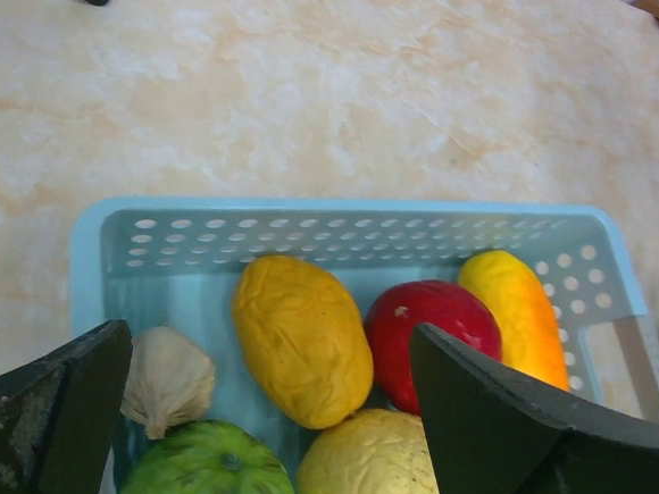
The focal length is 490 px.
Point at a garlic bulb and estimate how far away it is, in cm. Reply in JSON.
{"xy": [168, 386], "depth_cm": 21.1}
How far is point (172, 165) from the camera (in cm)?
29.4
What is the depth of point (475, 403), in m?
0.100
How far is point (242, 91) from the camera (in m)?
0.327
